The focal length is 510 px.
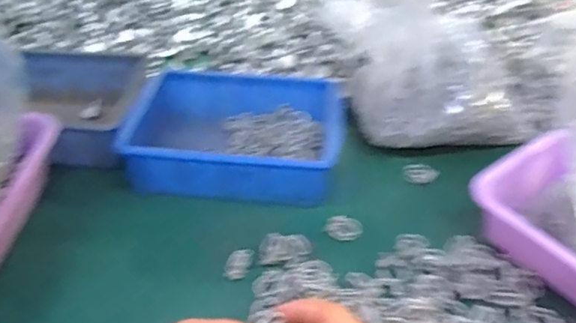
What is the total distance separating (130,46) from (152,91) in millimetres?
210

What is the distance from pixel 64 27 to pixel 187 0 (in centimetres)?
23.1

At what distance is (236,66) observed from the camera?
77.0 cm

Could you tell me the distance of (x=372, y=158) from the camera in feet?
2.149

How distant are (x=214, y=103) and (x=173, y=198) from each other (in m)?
0.148

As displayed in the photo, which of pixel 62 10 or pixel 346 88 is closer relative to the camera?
pixel 346 88

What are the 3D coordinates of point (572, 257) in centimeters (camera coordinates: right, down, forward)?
(24.4, 8.2, 43.7)

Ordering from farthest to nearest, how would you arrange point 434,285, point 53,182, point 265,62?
point 265,62 → point 53,182 → point 434,285

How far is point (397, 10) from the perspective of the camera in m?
0.750

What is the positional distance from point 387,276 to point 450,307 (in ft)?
0.210

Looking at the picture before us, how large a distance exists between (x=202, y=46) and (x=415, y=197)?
1.471ft

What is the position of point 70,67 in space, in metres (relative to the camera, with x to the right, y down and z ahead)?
(-0.305, -0.133, 0.718)

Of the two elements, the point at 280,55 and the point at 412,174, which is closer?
the point at 412,174

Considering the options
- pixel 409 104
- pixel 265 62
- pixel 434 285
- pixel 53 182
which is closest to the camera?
pixel 434 285

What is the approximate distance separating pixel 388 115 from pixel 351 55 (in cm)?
15.6

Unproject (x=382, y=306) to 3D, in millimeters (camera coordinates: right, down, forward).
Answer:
(88, 134, 471)

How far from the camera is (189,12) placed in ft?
3.010

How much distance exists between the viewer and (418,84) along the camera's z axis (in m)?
0.650

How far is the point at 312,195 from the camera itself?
597mm

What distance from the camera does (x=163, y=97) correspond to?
0.650 metres

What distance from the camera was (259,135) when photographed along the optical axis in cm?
65.2

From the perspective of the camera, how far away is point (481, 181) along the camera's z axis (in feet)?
1.674

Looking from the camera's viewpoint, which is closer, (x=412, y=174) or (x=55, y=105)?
(x=412, y=174)
